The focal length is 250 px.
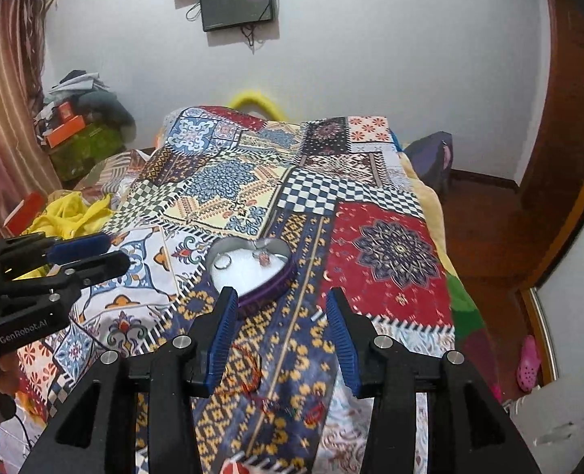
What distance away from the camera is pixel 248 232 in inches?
13.58

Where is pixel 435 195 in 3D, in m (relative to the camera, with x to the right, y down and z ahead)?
(0.325, -0.091, 0.492)

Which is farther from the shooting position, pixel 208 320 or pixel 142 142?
pixel 142 142

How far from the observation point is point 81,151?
1.081 meters

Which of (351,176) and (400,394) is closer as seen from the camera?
(400,394)

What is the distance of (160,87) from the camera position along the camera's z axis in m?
1.234

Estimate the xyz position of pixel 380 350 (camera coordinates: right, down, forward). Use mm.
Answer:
(28, 36, 70)

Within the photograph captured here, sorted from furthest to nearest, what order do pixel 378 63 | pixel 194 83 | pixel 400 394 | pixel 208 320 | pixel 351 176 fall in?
pixel 194 83, pixel 378 63, pixel 351 176, pixel 208 320, pixel 400 394

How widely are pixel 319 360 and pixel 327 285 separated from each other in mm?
88

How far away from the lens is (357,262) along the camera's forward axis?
28.6cm

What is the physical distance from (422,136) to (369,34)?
2.350 ft

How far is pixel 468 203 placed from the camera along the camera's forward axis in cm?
134.5

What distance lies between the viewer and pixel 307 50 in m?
1.074

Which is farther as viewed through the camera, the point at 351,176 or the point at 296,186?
the point at 351,176

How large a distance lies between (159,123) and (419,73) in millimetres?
1693

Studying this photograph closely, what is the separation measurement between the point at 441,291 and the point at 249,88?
1.433m

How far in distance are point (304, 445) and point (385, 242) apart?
248 millimetres

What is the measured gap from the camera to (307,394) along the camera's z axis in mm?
179

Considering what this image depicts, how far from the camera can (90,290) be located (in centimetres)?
22.3

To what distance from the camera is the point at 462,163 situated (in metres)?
1.430

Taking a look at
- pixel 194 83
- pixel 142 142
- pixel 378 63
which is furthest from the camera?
pixel 142 142

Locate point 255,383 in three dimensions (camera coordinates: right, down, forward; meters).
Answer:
(-0.030, 0.128, 0.190)

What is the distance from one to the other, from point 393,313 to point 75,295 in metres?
0.269
